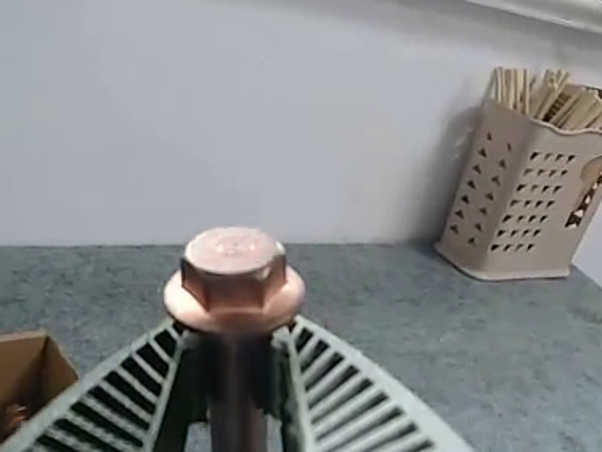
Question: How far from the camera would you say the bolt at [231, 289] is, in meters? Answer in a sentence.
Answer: The estimated depth of the bolt at [231, 289] from the camera is 0.114 meters.

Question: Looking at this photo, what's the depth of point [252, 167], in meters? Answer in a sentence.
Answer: From the lens, point [252, 167] is about 0.582 meters away.

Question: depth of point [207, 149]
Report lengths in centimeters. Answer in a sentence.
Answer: From the lens, point [207, 149] is about 55.2 centimeters away.

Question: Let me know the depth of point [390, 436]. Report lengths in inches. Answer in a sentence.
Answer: From the viewpoint of this photo, point [390, 436] is 3.7 inches away.

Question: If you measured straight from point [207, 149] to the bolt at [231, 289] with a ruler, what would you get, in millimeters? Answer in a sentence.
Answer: The distance separating point [207, 149] and the bolt at [231, 289] is roughly 448 millimeters.

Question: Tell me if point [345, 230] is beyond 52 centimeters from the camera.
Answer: yes

